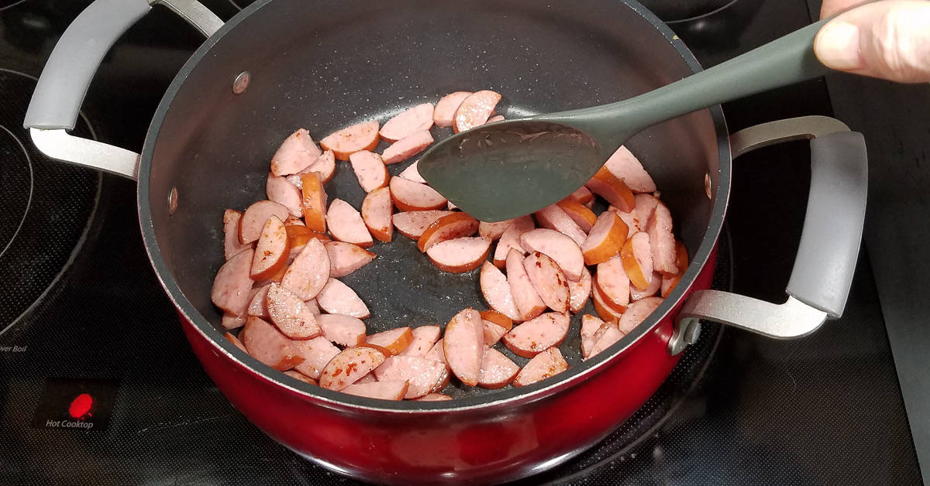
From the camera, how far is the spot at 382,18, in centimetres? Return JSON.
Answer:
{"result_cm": 55.2}
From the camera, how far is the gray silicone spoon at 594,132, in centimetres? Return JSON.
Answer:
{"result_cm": 45.7}
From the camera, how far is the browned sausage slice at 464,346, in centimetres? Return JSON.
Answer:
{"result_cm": 49.0}
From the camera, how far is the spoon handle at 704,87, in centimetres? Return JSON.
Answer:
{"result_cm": 41.2}
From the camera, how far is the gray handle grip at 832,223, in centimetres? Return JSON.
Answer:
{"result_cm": 38.2}
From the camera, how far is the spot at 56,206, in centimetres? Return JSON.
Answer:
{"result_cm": 53.7}
